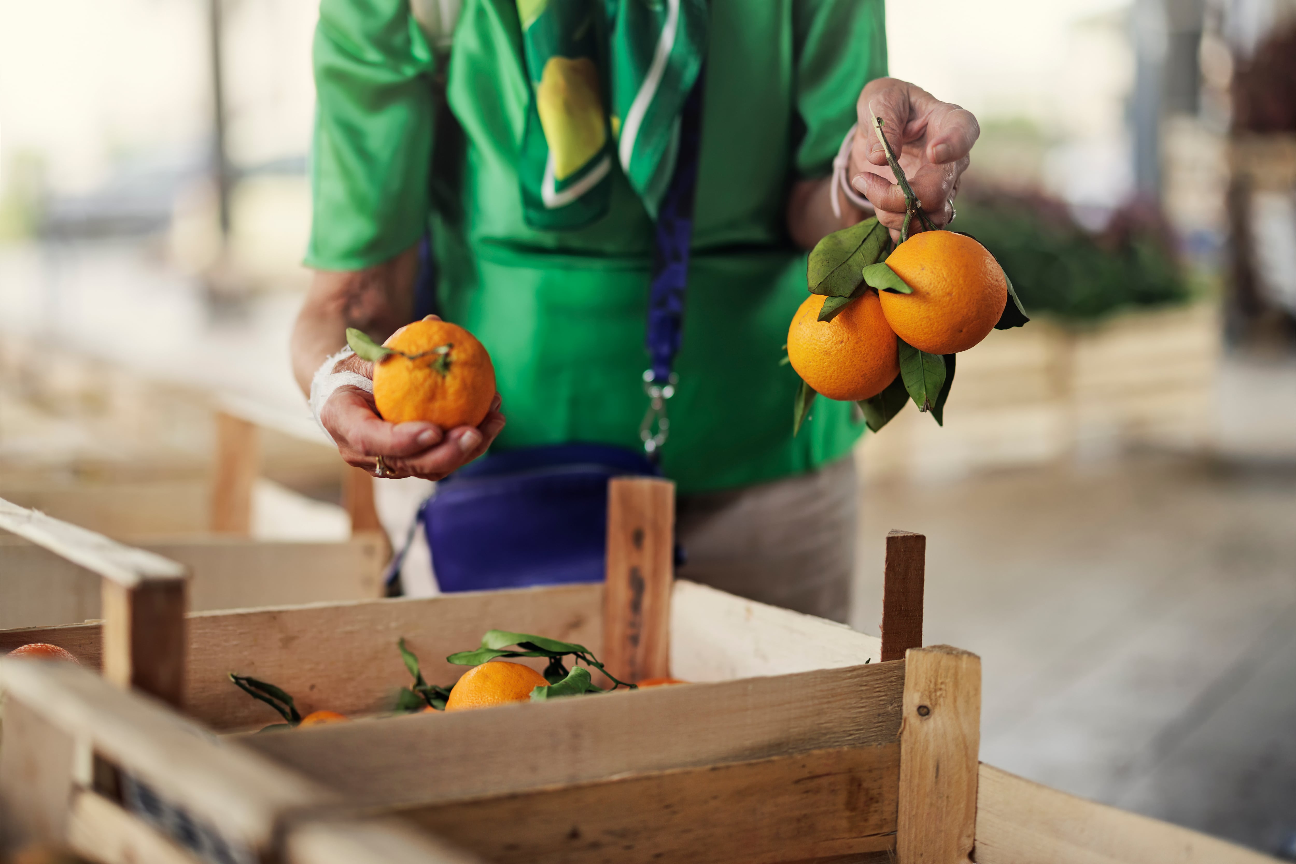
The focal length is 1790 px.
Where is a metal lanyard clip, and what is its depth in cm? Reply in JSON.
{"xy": [656, 412], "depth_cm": 137.3}
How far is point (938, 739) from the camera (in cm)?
108.0
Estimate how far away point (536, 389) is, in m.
1.365
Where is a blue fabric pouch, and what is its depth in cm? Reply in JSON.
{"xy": [525, 517], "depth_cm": 137.8}
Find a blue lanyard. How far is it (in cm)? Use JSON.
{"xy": [670, 276], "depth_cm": 133.2}
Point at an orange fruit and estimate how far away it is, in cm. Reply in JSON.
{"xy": [945, 292], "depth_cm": 103.2}
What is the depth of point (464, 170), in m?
1.375
